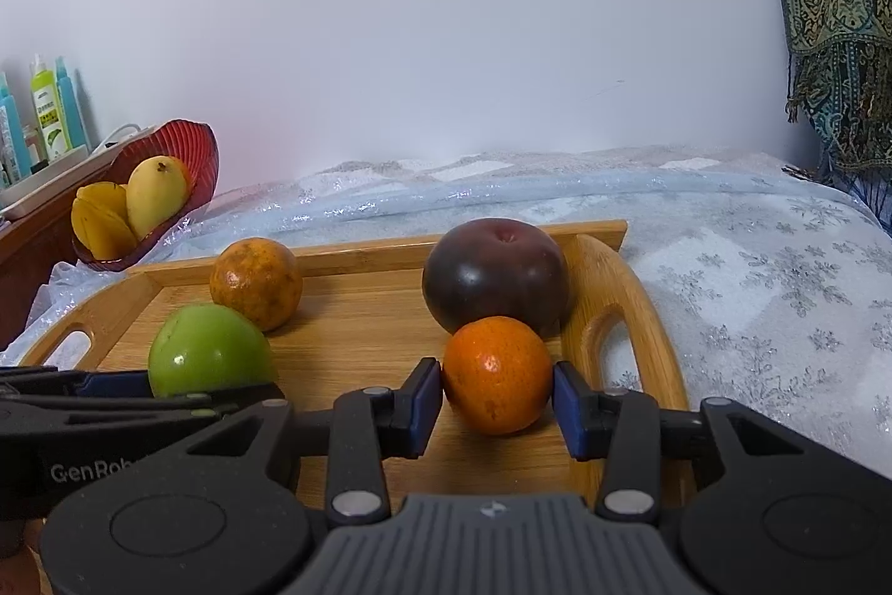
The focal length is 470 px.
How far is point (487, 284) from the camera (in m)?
0.187
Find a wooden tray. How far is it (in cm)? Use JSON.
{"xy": [363, 325], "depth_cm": 23.3}
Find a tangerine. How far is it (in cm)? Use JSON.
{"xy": [495, 365], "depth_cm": 13.0}
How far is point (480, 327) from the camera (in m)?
0.140
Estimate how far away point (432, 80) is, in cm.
55.3
